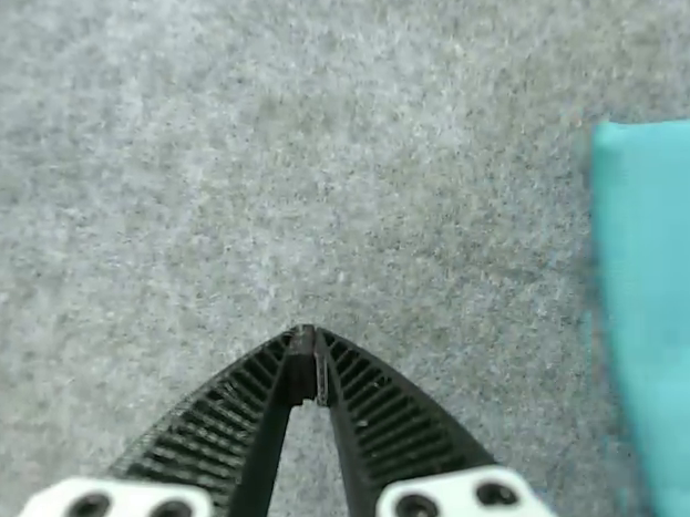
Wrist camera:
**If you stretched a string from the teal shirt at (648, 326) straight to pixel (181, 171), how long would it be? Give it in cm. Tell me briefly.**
My estimate is 13.4 centimetres.

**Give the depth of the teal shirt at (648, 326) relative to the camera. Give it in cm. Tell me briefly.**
Roughly 13.8 centimetres.

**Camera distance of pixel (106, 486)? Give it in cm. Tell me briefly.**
The camera is 7.4 centimetres from pixel (106, 486).

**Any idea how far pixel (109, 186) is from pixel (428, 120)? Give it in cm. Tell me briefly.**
It comes to 9.1 centimetres.

